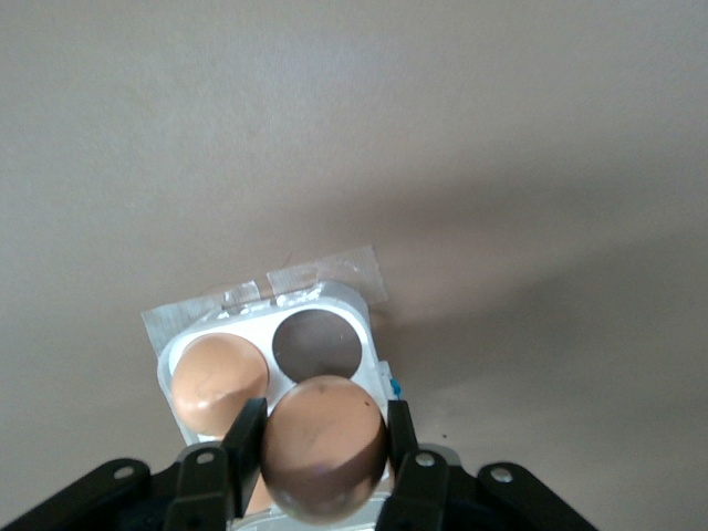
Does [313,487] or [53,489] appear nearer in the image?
[313,487]

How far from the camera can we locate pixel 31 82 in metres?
0.204

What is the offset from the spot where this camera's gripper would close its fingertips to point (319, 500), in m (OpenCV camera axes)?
(0.000, 0.009, -0.038)

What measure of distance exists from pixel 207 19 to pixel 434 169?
0.409 ft

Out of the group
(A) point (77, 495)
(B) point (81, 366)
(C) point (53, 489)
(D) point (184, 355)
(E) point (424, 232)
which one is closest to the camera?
(A) point (77, 495)

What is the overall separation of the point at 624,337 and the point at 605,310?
1.9cm

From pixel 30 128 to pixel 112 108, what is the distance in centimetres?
4.4

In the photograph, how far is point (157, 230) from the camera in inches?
8.62

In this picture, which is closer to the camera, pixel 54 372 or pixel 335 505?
pixel 335 505

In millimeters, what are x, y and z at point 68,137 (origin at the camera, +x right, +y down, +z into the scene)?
(-143, -64, 209)

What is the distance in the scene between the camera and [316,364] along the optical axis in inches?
7.85

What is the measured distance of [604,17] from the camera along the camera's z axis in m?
0.186

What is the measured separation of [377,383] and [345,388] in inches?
2.12

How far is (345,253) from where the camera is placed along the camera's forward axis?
21.7cm

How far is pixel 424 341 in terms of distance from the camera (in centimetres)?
22.6

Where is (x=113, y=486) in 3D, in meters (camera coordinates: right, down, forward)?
(-0.059, 0.053, 0.103)

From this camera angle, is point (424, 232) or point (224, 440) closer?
point (224, 440)

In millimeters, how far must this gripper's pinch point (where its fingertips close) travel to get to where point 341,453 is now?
34

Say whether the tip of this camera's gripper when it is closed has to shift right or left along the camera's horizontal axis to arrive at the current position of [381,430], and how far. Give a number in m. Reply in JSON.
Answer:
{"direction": "right", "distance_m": 0.019}

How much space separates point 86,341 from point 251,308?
10.2 centimetres

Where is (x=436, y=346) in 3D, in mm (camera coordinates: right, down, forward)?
(42, 42, 227)

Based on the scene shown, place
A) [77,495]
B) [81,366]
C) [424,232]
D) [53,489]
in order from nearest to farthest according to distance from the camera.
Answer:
[77,495] < [424,232] < [81,366] < [53,489]

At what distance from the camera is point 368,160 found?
8.08 inches

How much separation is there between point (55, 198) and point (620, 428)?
325 mm

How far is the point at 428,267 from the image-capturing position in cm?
21.7

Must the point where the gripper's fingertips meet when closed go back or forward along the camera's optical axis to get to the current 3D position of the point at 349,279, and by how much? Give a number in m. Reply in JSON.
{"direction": "forward", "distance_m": 0.056}

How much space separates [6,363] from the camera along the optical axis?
9.51 inches
